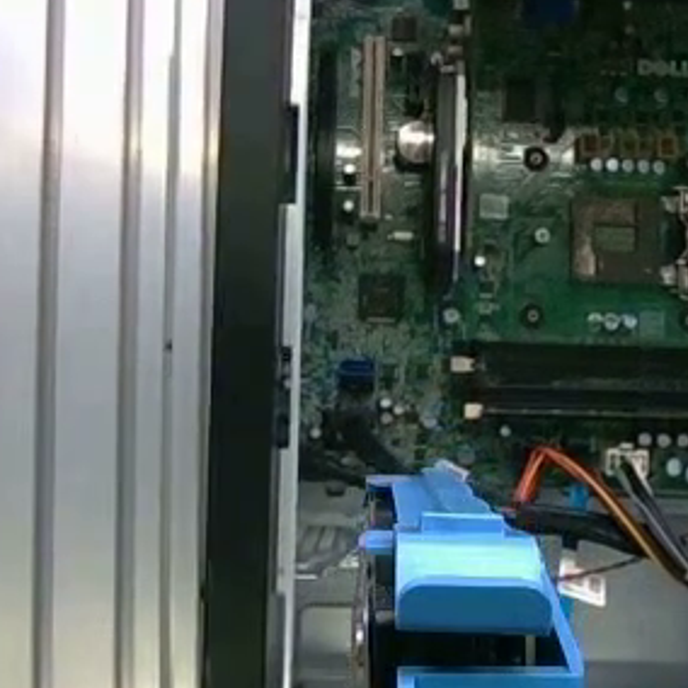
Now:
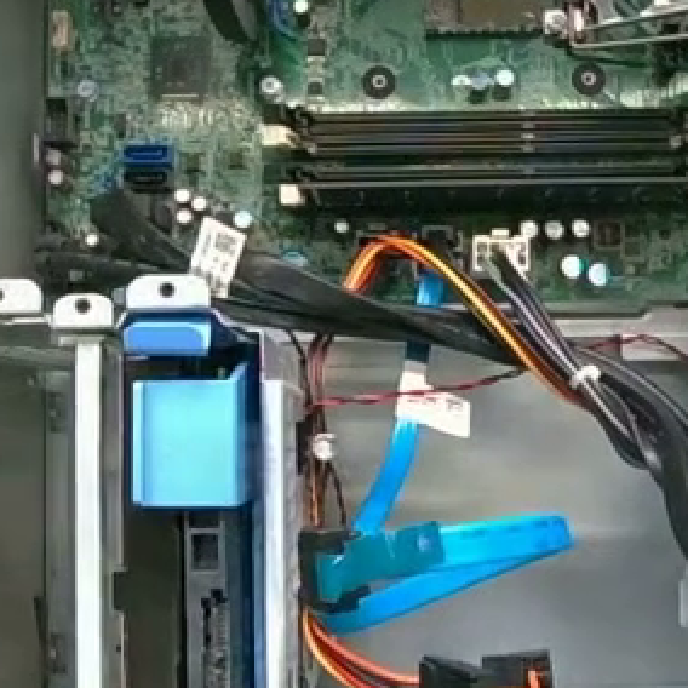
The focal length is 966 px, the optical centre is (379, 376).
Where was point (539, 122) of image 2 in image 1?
[653, 356]
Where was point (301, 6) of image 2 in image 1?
[480, 259]
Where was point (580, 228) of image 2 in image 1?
[682, 440]
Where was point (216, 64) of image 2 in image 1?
[409, 296]
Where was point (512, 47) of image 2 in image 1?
[634, 293]
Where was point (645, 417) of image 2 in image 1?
out of view
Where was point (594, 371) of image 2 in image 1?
out of view
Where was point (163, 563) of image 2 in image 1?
out of view
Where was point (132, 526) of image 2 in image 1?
out of view
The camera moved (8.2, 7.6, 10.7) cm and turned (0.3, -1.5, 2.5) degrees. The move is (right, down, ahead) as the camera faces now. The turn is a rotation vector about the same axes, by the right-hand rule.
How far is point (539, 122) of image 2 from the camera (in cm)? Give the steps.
Same point in image 1: (653, 356)
Lens distortion: small
With the camera's turn undone = (653, 356) rotated by (-0.3, 1.5, -2.5) degrees = (679, 348)
Disparity in y = 348 - 122 = 226 px
Pixels from centre = 348 - 376 = -28 px
Depth = (focal length × move down - pixels from centre × move ahead) / disparity = (966 × 7.6 - (-28) × 10.7) / 226 = (7341.6 - (-299.6)) / 226 = 7641.2 / 226 = 33.8 cm
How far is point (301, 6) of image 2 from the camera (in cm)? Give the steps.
Same point in image 1: (480, 259)
Lens distortion: small
With the camera's turn undone = (480, 259) rotated by (-0.3, 1.5, -2.5) degrees = (500, 259)
Disparity in y = 259 - 6 = 253 px
Pixels from centre = 259 - 376 = -117 px
Depth = (focal length × move down - pixels from centre × move ahead) / disparity = (966 × 7.6 - (-117) × 10.7) / 253 = (7341.6 - (-1251.9)) / 253 = 8593.5 / 253 = 34.0 cm
